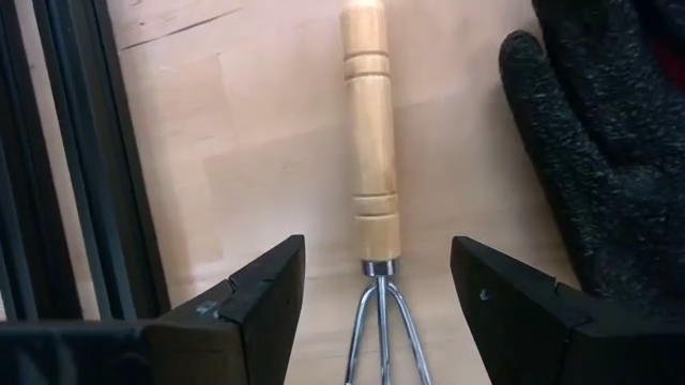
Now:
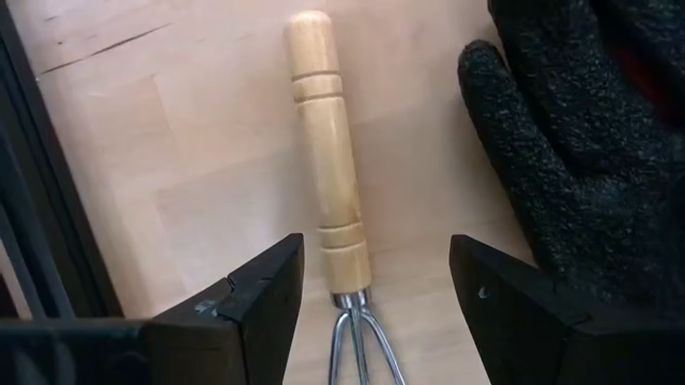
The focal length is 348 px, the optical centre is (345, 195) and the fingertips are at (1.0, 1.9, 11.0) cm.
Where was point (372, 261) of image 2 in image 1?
[403, 234]
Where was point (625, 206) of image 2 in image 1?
[659, 195]
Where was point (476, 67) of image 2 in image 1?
[517, 52]
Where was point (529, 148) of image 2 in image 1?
[563, 130]
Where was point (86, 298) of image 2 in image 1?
[136, 258]
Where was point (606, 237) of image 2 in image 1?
[638, 225]
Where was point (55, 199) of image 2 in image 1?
[120, 157]
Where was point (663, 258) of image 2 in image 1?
out of view
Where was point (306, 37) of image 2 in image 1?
[361, 19]
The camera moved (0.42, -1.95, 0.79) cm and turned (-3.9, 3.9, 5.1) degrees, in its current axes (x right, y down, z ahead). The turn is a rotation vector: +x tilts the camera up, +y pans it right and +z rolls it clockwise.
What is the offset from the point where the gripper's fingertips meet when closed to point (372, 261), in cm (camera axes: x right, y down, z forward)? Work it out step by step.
Match in image 1: (403, 234)
Lens distortion: small
Without the rotation = (403, 234) rotated by (3.9, -3.9, -5.1) degrees = (381, 206)
Shift in y = 206 - 261 = -55 px
Pixels from centre = 206 - 195 = 11 px
Depth = (focal length * move down - pixels from centre * move ahead) / shift = (348 * (-1.95) - 11 * 0.79) / (-55) = (-678.6 - 8.69) / (-55) = -687.29 / (-55) = 12.5 cm
Right of the camera = (x - centre x) * depth / focal length = (372 - 345) * 12.5 / 348 = 1.0 cm
Down from the camera = (y - centre y) * depth / focal length = (261 - 195) * 12.5 / 348 = 2.4 cm
From the fingertips = (right, down, depth) - fingertips = (1.0, 2.4, 12.5) - (1.0, 1.9, 11.0) = (0.0, 0.5, 1.5) cm
Between the fingers? maybe
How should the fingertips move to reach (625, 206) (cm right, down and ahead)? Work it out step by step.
Match in image 1: (659, 195)
Lens distortion: small
Without the rotation = (659, 195) rotated by (3.9, -3.9, -5.1) degrees = (618, 146)
Shift in y = 146 - 206 = -60 px
Pixels from centre = 146 - 195 = -49 px
Depth = (focal length * move down - pixels from centre * move ahead) / shift = (348 * (-1.95) - (-49) * 0.79) / (-60) = (-678.6 - (-38.71)) / (-60) = -639.89 / (-60) = 10.7 cm
Right of the camera: about 8.8 cm
Down from the camera: about 0.4 cm
From the fingertips = (right, down, depth) - fingertips = (8.8, 0.4, 10.7) - (1.0, 1.9, 11.0) = (7.8, -1.5, -0.3) cm
Between the fingers? no
